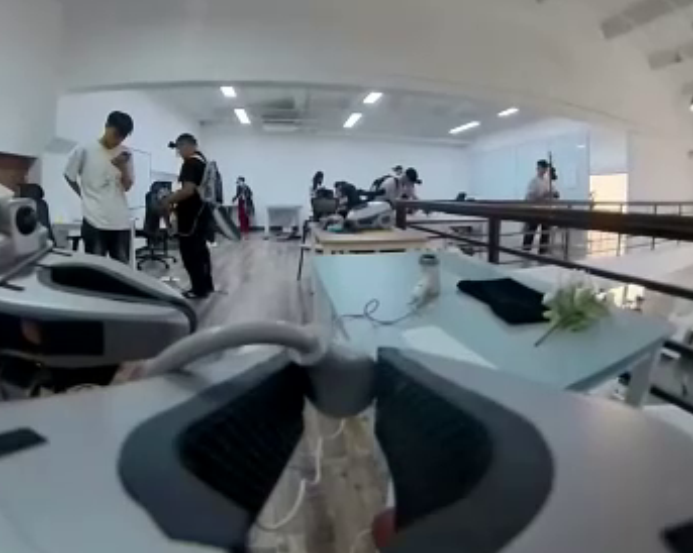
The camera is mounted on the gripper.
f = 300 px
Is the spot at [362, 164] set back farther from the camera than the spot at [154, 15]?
Yep
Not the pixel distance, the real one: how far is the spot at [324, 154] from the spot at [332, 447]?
4.91 m
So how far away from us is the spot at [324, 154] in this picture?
5.22 m
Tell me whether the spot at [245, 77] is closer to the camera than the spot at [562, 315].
Nope
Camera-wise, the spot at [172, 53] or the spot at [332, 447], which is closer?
The spot at [332, 447]
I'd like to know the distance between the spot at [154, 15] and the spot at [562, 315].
3.72 m
